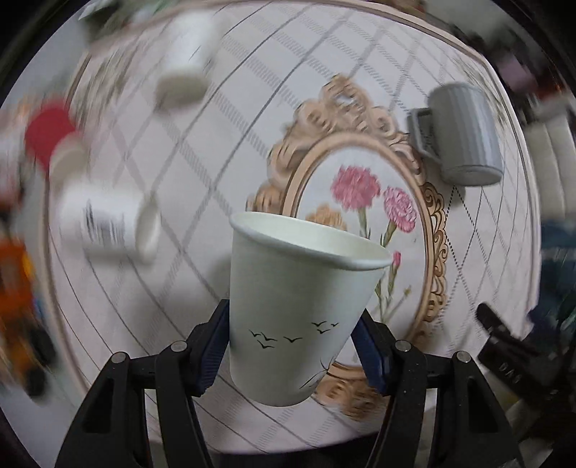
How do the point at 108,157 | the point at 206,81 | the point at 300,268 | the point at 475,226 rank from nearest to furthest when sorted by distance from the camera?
the point at 300,268
the point at 206,81
the point at 108,157
the point at 475,226

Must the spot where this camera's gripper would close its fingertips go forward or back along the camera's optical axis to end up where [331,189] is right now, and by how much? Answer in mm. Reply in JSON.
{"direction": "forward", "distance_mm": 66}

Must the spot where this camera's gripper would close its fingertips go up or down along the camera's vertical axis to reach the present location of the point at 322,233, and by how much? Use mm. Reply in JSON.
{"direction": "up", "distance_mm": 41}

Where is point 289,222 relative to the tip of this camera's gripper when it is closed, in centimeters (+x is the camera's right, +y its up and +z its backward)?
(0.0, 4.8, -0.7)

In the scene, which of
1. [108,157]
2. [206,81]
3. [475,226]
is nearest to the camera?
[206,81]

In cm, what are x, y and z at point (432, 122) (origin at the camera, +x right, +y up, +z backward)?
(17.2, 14.6, -19.5)

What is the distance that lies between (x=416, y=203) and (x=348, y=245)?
5.30 inches

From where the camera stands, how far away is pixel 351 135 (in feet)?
0.65

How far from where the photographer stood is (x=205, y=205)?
0.613ft

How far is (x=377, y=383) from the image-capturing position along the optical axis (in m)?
0.06

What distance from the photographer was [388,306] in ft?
0.67

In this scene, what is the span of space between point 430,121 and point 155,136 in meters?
0.31

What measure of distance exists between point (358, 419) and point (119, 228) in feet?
1.06

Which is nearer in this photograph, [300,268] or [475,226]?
[300,268]

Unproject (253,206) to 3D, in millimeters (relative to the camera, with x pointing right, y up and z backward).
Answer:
(-32, 33, -191)

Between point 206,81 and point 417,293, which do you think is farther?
point 417,293

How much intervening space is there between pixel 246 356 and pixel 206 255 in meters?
0.12

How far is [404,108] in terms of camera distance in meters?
0.20

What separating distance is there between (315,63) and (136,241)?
260 mm

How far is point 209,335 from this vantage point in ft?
0.27

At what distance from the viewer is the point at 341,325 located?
3.02 inches

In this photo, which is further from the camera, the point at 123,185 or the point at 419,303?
the point at 419,303

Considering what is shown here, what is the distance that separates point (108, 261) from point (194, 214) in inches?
4.63

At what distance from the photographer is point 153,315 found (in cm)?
18.2

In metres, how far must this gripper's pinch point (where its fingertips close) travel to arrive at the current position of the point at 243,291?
0.06

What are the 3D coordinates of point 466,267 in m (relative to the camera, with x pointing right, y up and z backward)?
(0.224, -0.029, -0.213)

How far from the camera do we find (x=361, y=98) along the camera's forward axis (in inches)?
7.84
